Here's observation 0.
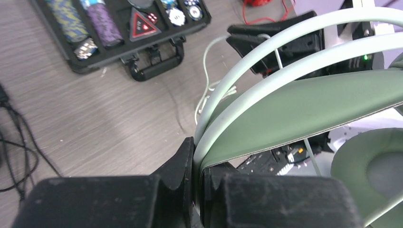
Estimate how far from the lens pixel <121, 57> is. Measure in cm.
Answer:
About 40.6 centimeters from the camera.
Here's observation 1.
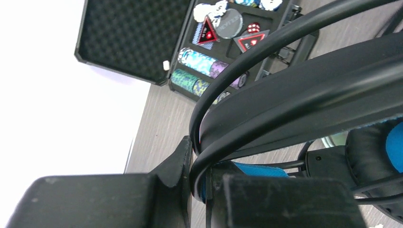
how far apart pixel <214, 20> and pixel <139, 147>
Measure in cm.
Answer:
Looks like 44.7 centimeters.
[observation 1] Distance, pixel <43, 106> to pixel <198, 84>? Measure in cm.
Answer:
Around 35.3 centimeters, point to point.
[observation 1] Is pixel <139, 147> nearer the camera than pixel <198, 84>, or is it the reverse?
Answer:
Pretty sure it's pixel <198, 84>.
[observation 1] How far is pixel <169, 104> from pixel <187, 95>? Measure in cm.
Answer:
Close to 11.7 centimeters.
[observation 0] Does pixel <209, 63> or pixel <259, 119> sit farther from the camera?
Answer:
That's pixel <209, 63>.
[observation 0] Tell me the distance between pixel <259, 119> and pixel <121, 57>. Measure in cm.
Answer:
Roughly 38.1 centimeters.
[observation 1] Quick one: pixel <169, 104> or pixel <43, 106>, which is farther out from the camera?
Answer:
Pixel <169, 104> is farther.
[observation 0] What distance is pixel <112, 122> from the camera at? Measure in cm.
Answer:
44.0 centimeters or so.
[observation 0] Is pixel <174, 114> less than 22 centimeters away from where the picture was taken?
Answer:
nope
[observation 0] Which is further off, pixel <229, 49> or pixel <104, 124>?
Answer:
Farther: pixel <229, 49>
